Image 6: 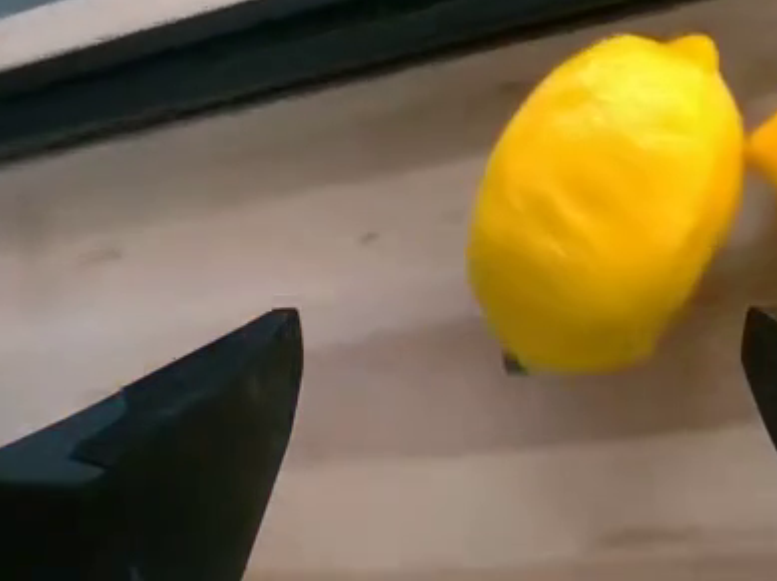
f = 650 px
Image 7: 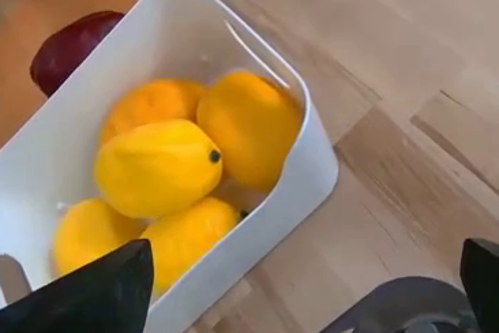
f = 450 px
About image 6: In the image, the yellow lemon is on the right.
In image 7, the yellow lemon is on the left.
